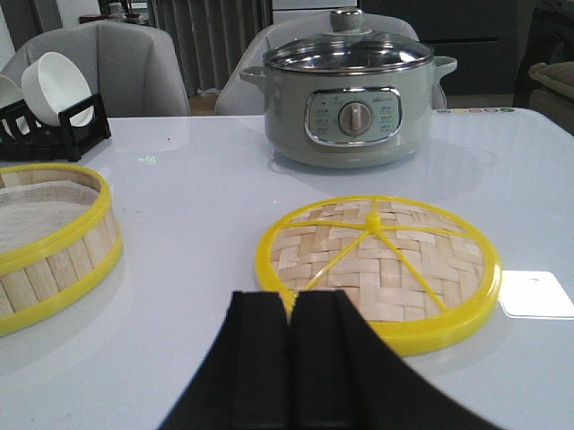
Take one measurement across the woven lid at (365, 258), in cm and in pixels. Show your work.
Actual span ≈ 21.4 cm
Edge pixels: (275, 223), (492, 309)
Span in pixels = √((492 - 275)² + (309 - 223)²) = 233 px
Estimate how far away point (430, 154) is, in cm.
65.9
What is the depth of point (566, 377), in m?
0.300
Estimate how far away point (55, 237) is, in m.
0.371
